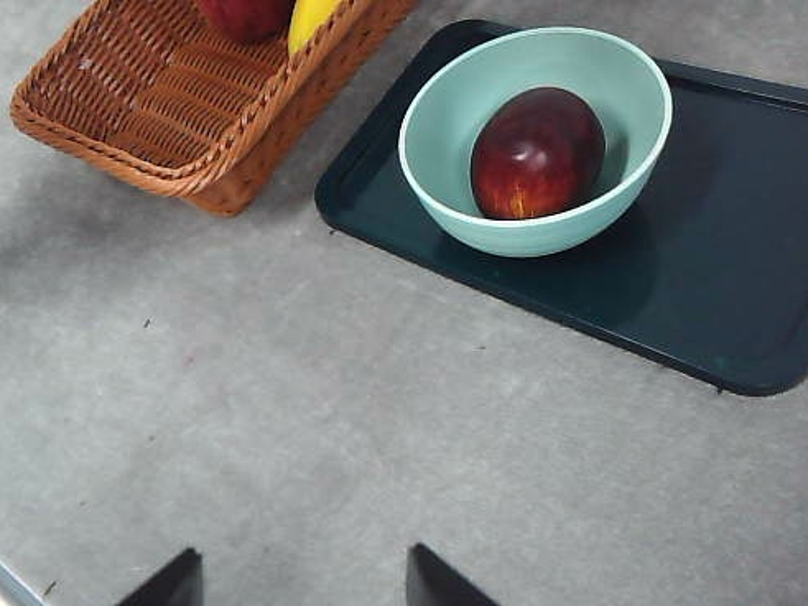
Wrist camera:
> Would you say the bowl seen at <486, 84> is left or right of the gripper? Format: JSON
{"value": "right"}
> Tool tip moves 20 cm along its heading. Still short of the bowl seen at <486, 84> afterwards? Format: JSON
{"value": true}
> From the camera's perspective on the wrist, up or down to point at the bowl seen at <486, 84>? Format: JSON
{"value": "up"}
